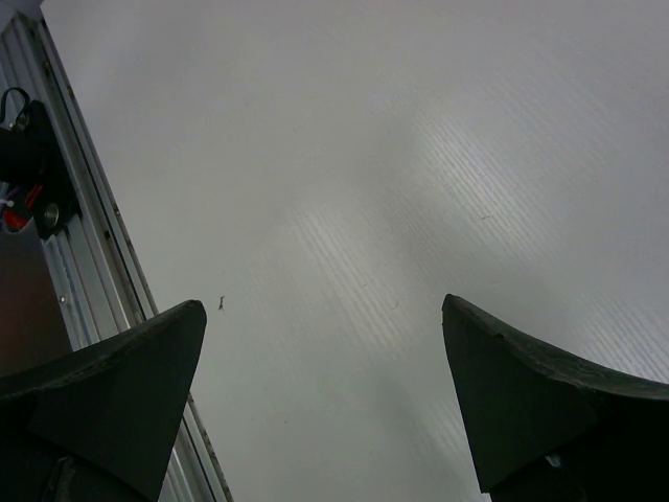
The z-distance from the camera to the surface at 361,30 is 34 centimeters.
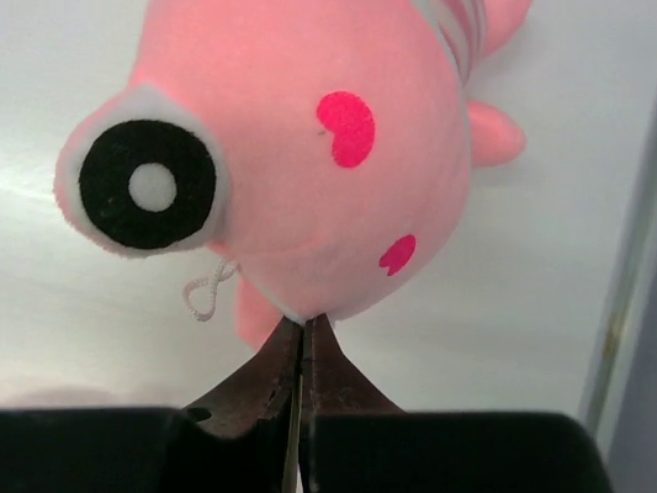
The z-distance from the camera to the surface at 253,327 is 15 centimeters.
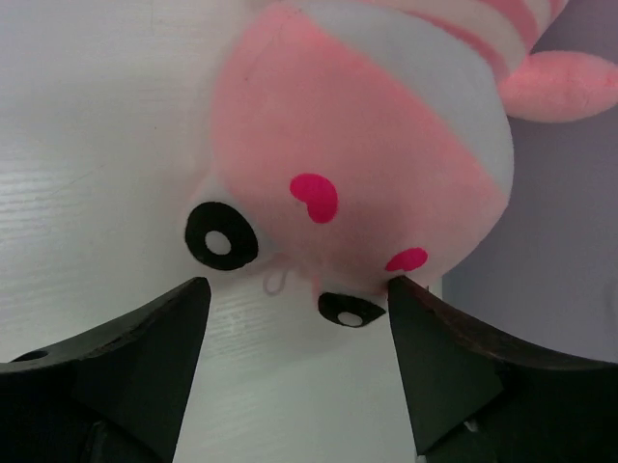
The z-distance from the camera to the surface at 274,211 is 13 centimeters.
